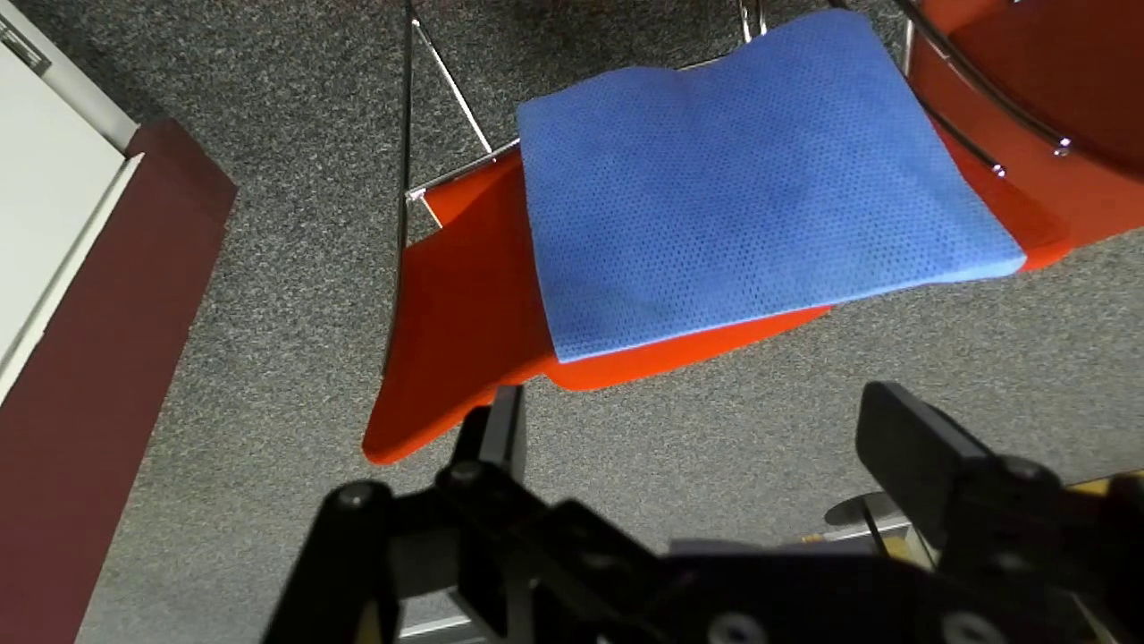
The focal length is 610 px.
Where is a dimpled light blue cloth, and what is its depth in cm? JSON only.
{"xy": [748, 190], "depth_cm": 34.2}
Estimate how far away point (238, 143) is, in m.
1.041
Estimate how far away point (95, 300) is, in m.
0.758
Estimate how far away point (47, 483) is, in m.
0.640
